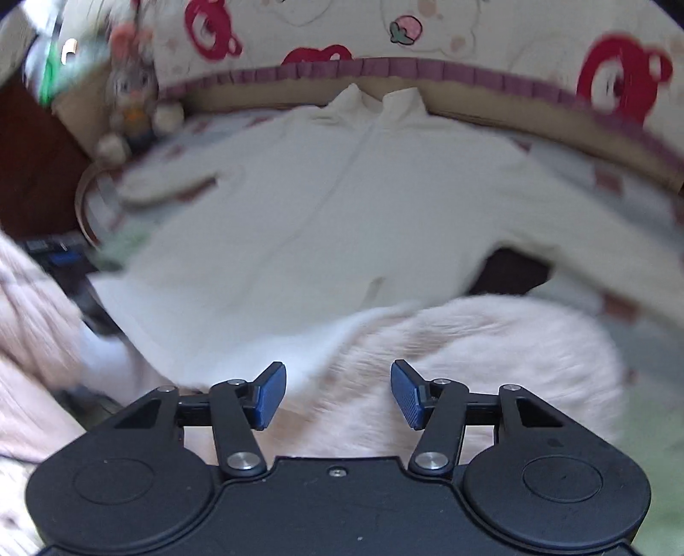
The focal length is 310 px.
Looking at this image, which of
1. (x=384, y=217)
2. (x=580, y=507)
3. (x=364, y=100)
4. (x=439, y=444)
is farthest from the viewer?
(x=364, y=100)

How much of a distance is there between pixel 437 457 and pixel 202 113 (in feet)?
3.617

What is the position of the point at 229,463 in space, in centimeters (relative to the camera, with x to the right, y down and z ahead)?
(-2.2, 3.3, 5.3)

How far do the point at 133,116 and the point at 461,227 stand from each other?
102.7 cm

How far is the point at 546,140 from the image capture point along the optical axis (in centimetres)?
49.0

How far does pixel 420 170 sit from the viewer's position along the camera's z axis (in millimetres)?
496

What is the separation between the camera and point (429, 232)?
1.430 ft

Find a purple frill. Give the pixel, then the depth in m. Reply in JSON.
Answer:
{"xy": [427, 69], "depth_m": 0.488}

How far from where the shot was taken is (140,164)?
78.0 centimetres

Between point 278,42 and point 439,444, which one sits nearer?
point 439,444

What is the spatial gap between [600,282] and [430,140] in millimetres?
383

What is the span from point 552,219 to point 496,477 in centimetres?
49.6

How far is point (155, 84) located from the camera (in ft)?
2.376

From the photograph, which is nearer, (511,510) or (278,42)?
(511,510)

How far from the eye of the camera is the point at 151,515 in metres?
0.036

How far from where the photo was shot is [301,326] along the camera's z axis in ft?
1.316

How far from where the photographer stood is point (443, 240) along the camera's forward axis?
42.6 cm

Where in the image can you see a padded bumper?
(491,30)

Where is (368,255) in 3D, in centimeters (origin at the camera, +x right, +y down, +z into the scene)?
(3.2, -5.5, 43.8)

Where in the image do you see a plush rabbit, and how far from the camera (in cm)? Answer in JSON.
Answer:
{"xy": [132, 99], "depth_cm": 71.2}
